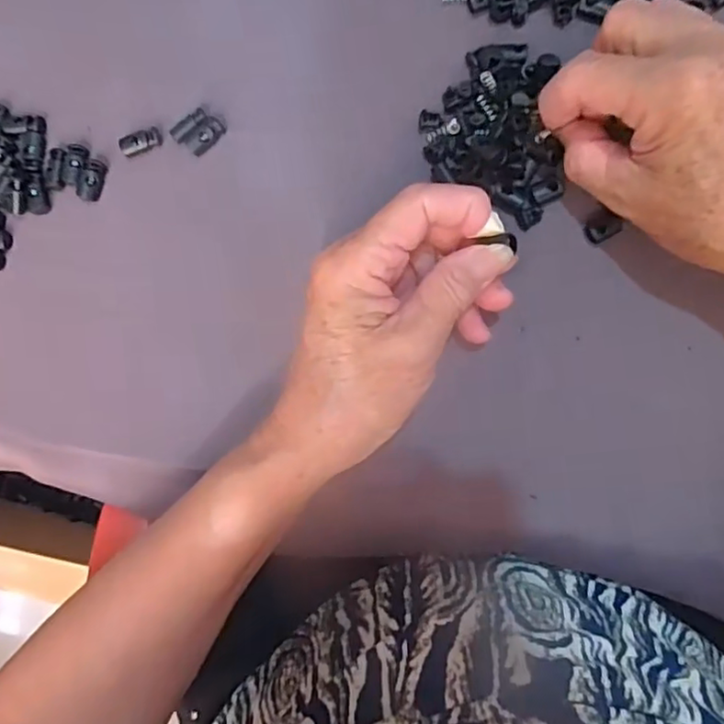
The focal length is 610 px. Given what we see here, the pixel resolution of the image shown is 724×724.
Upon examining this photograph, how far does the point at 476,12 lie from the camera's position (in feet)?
0.999

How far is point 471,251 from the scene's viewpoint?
24.6 centimetres

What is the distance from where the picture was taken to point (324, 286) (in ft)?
0.769

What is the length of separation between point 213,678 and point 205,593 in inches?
6.38

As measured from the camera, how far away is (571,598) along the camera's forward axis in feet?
0.981

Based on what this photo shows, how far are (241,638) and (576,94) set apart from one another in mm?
365

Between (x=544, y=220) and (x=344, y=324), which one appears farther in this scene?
(x=544, y=220)

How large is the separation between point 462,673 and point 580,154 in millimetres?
233

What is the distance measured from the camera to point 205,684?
0.380 metres

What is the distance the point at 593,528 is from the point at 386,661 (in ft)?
0.376

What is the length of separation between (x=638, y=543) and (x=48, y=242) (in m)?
0.332

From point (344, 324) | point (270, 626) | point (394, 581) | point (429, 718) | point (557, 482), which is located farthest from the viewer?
point (270, 626)

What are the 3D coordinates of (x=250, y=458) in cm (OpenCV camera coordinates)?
(-4.6, 4.0, 25.1)

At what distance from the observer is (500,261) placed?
0.247 m

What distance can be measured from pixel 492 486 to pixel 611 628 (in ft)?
0.291

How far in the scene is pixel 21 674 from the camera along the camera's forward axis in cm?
25.8

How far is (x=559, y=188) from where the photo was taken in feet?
0.948

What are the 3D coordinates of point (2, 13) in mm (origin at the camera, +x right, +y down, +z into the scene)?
(-201, -194, 340)

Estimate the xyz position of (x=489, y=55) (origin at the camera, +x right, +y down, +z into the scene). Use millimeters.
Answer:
(61, -146, 291)

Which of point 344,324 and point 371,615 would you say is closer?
point 344,324

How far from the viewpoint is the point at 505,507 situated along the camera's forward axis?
28.6cm

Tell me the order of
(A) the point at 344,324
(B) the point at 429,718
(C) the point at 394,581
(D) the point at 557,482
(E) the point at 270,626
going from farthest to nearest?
(E) the point at 270,626 > (C) the point at 394,581 > (D) the point at 557,482 > (B) the point at 429,718 > (A) the point at 344,324

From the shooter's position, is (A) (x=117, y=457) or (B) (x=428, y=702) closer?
(B) (x=428, y=702)
